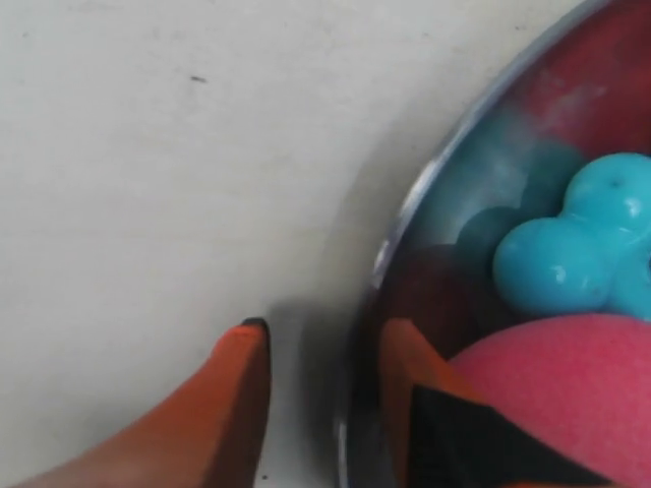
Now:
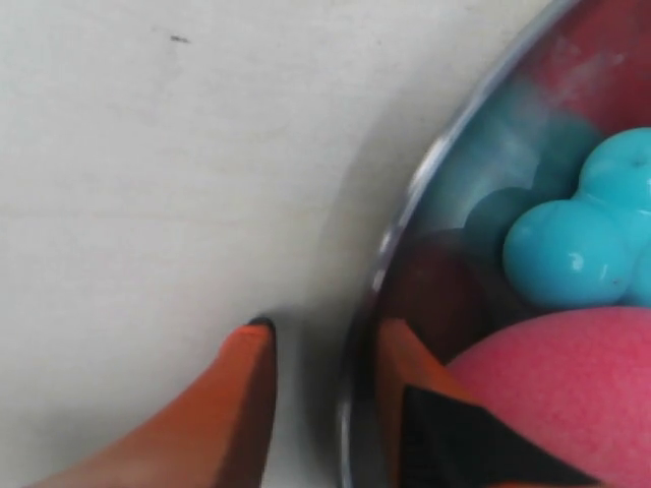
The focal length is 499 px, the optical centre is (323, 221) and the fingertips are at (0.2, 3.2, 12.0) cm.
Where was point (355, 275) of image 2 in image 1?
[352, 290]
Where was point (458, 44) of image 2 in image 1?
[442, 80]
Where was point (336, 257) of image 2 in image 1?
[333, 271]
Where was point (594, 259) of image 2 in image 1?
[576, 272]
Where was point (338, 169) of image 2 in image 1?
[336, 193]
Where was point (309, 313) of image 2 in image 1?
[308, 323]
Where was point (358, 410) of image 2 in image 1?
[357, 410]
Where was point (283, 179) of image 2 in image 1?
[286, 201]
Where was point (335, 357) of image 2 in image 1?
[333, 361]
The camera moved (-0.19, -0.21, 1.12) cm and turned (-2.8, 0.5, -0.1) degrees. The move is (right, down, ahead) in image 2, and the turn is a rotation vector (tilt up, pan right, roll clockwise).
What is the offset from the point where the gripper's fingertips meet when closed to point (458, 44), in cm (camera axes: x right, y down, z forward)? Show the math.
Same point in image 1: (442, 80)
Lens distortion: small
Corrected for the turn = (442, 80) rotated by (2.8, -0.5, 0.1) degrees = (439, 54)
Parallax in x = 439 - 458 = -19 px
Pixels from centre = 439 - 323 = 116 px
Depth = (focal length * move right - pixels from centre * move ahead) / parallax = (499 * (-0.19) - 116 * 1.12) / (-19) = (-94.81 - 129.92) / (-19) = -224.73 / (-19) = 11.8 cm
Right of the camera = (x - centre x) * depth / focal length = (458 - 323) * 11.8 / 499 = 3.2 cm
Down from the camera = (y - centre y) * depth / focal length = (44 - 221) * 11.8 / 499 = -4.2 cm
From the fingertips = (right, down, depth) - fingertips = (3.2, -4.2, 11.8) - (0.2, 3.2, 12.0) = (3.0, -7.4, -0.2) cm
Between the fingers? no
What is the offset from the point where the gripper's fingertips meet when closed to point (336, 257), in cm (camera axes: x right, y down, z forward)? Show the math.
Same point in image 1: (333, 271)
Lens distortion: small
Corrected for the turn = (333, 271) rotated by (2.8, -0.5, 0.1) degrees = (329, 246)
Parallax in y = 246 - 257 = -11 px
Pixels from centre = 246 - 221 = 25 px
Depth = (focal length * move down - pixels from centre * move ahead) / parallax = (499 * (-0.21) - 25 * 1.12) / (-11) = (-104.79 - 28) / (-11) = -132.79 / (-11) = 12.1 cm
Right of the camera = (x - centre x) * depth / focal length = (336 - 323) * 12.1 / 499 = 0.3 cm
Down from the camera = (y - centre y) * depth / focal length = (257 - 221) * 12.1 / 499 = 0.9 cm
From the fingertips = (right, down, depth) - fingertips = (0.3, 0.9, 12.1) - (0.2, 3.2, 12.0) = (0.1, -2.3, 0.1) cm
Between the fingers? no
